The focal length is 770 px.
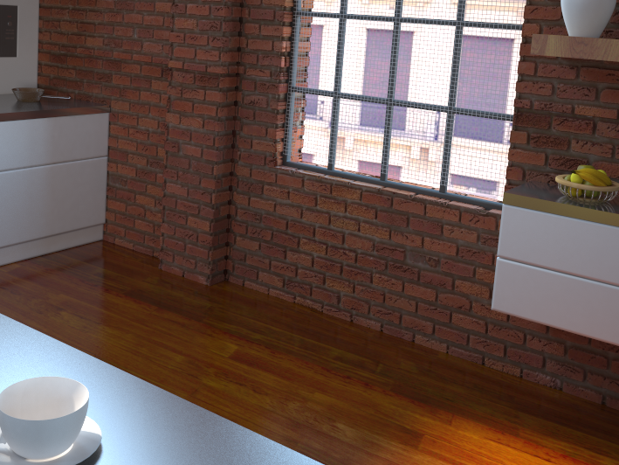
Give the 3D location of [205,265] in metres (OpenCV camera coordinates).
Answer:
(-0.57, 0.18, 4.26)

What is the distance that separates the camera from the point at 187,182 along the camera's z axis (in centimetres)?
421

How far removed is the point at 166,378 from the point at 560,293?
1579mm

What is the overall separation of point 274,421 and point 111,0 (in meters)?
2.80

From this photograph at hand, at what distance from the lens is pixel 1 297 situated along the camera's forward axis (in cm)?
386

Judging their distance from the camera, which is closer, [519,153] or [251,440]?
[251,440]

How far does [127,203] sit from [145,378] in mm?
1759

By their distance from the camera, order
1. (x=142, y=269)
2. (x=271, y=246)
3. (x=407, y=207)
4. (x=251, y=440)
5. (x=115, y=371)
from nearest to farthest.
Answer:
1. (x=251, y=440)
2. (x=115, y=371)
3. (x=407, y=207)
4. (x=271, y=246)
5. (x=142, y=269)

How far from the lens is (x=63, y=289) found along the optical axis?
402 cm

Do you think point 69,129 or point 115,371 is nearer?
point 115,371

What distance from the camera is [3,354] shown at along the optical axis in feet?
4.23

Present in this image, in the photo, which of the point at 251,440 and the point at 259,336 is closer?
the point at 251,440

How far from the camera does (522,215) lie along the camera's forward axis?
300cm

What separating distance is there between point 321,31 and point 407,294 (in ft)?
14.1

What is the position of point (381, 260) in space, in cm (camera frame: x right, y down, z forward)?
(35, 13, 378)

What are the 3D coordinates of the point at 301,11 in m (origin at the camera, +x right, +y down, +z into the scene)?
(-0.04, -1.12, 3.82)

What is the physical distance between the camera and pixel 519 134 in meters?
3.28

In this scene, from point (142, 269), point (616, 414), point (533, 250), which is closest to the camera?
point (533, 250)

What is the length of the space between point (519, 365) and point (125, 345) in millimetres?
1726

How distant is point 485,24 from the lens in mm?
3343

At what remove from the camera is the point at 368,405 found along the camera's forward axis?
3.15 meters

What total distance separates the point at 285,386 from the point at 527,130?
146 cm

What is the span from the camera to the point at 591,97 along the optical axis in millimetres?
3091
